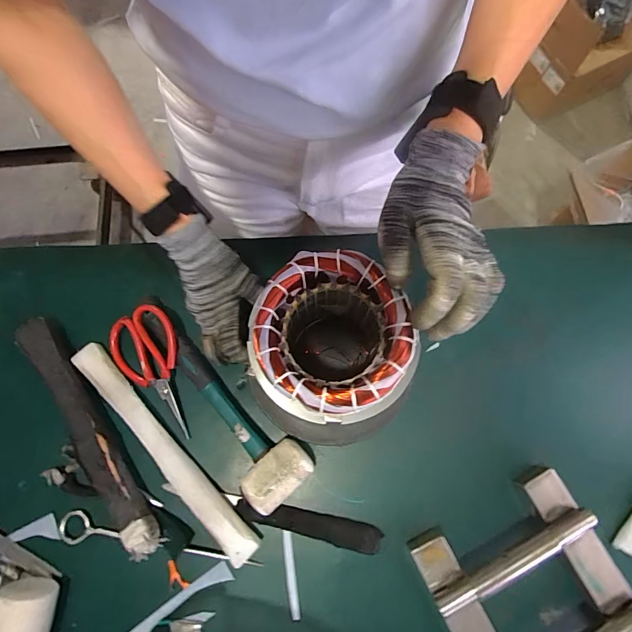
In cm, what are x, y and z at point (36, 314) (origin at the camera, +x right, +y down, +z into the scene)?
(-33.7, -0.2, 45.4)

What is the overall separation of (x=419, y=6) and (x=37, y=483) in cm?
58.3

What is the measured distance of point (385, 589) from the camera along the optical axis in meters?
0.398

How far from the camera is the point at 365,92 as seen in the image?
0.307 m

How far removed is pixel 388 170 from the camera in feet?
1.371

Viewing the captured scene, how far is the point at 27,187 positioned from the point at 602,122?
6.447ft

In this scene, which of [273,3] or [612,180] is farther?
[612,180]

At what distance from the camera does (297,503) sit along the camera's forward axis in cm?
42.2

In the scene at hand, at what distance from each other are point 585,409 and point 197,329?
49.1cm

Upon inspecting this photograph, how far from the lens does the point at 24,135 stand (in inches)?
54.94

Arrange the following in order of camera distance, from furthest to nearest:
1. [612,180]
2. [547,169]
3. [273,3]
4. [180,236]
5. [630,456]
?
1. [547,169]
2. [612,180]
3. [630,456]
4. [180,236]
5. [273,3]

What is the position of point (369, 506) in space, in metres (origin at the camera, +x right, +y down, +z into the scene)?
(0.060, 0.214, 0.427)

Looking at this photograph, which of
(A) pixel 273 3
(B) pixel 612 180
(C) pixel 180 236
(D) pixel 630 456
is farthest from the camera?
(B) pixel 612 180

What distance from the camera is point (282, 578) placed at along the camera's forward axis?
1.338 feet

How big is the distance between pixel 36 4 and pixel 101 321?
0.307 m

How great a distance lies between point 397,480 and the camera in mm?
439

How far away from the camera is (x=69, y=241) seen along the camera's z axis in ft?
4.139

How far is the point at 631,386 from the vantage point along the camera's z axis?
45.8cm

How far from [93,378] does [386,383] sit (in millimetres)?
337

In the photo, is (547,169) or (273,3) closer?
(273,3)

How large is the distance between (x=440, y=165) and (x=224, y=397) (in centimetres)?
32.0

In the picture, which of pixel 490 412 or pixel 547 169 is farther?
pixel 547 169

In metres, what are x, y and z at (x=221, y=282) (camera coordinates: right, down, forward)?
(-0.100, -0.035, 0.394)
